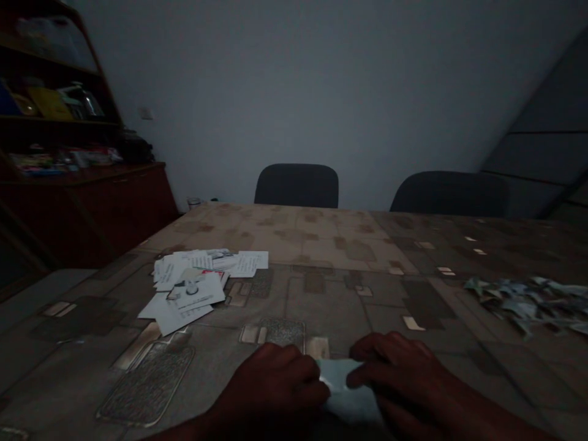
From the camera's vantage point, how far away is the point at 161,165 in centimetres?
148.8

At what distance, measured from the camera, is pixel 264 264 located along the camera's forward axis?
412 millimetres

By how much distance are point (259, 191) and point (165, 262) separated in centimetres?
65.1

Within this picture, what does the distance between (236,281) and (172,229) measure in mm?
309

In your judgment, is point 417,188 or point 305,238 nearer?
point 305,238

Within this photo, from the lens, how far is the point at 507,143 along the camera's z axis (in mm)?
1470

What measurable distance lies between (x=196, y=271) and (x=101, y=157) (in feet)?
4.823

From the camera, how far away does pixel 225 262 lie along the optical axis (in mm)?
396

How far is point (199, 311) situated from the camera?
28.7 cm

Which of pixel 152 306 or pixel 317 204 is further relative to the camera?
pixel 317 204

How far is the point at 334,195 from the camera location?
36.91 inches

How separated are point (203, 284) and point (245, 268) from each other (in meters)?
0.090

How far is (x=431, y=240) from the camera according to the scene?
1.859 ft

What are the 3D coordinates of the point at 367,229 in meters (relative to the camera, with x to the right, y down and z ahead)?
(0.223, 0.036, 0.610)

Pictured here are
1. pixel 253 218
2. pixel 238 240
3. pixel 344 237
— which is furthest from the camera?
pixel 253 218

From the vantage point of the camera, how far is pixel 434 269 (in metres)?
0.441

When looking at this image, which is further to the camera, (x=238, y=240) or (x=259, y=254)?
(x=238, y=240)

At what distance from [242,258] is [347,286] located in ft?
0.736

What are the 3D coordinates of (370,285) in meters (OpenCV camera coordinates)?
(0.144, 0.162, 0.380)

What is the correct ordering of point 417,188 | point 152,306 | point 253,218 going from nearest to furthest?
point 152,306 < point 253,218 < point 417,188

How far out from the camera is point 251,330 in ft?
0.901

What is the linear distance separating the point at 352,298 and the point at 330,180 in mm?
733

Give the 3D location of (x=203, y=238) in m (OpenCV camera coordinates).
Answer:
(-0.237, 0.061, 0.489)
